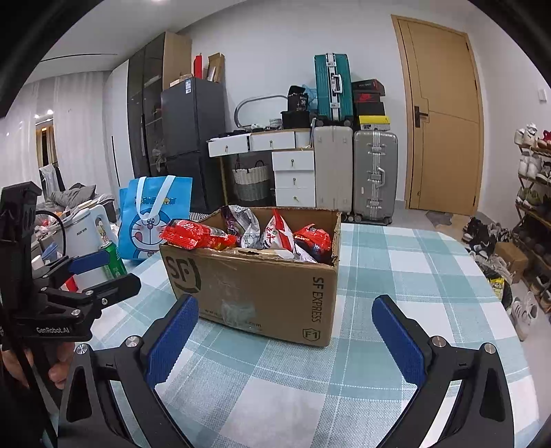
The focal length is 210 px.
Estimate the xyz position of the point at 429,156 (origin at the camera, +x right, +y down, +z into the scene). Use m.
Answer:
(1.833, -1.046, 2.095)

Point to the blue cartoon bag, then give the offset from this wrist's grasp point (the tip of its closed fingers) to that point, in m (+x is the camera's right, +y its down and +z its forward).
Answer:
(152,221), offset (-0.422, -0.092, 0.442)

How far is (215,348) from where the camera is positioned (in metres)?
0.230

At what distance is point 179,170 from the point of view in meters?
2.416

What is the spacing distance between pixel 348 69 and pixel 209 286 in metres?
2.089

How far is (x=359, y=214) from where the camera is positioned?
196.1 centimetres

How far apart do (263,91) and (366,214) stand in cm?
200.6

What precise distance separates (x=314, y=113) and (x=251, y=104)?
42.87 inches

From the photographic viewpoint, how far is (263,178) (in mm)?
2292

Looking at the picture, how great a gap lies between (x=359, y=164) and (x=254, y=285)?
183.3 cm

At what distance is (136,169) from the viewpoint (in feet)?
8.911

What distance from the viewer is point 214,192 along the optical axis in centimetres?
259.2

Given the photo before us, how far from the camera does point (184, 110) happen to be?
2.030 meters

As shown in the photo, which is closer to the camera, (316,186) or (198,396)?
(198,396)

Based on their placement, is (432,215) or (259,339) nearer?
(259,339)

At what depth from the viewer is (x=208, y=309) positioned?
0.255 meters

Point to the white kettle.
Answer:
(90, 238)

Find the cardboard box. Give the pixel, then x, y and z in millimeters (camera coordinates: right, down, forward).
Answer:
(262, 286), at (-23, 47, 205)

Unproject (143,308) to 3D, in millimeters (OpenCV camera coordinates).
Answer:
(-244, 120, 288)

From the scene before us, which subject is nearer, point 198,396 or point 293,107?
point 198,396
